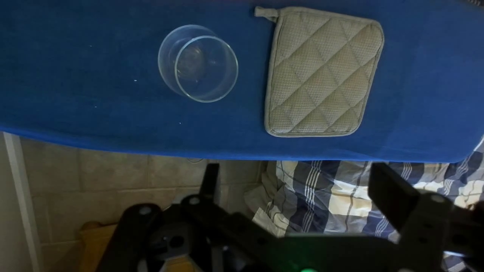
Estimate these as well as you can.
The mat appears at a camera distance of 18in.
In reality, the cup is 4in wide.
